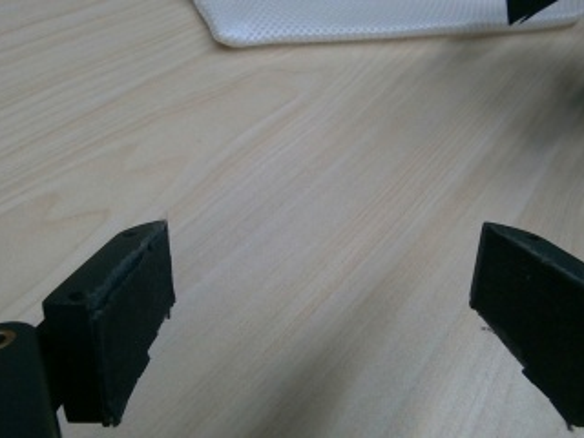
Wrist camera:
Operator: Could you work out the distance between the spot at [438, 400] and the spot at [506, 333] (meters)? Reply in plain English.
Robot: The Euclidean distance from the spot at [438, 400] to the spot at [506, 333] measures 0.063 meters.
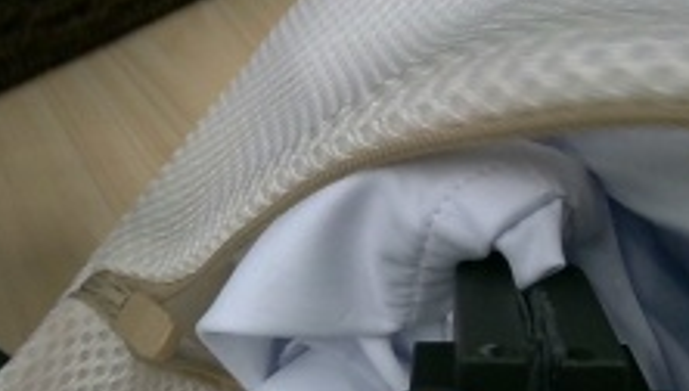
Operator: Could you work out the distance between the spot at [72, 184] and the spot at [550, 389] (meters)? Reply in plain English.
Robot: The Euclidean distance from the spot at [72, 184] to the spot at [550, 389] measures 0.221 meters.
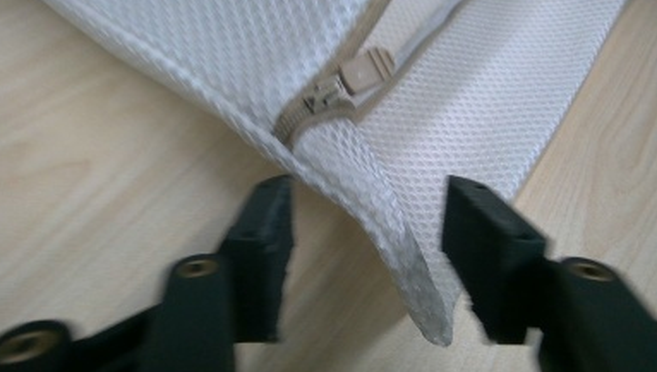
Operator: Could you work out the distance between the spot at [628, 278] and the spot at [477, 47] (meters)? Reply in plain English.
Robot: The Euclidean distance from the spot at [628, 278] to the spot at [477, 47] measures 0.122 meters.
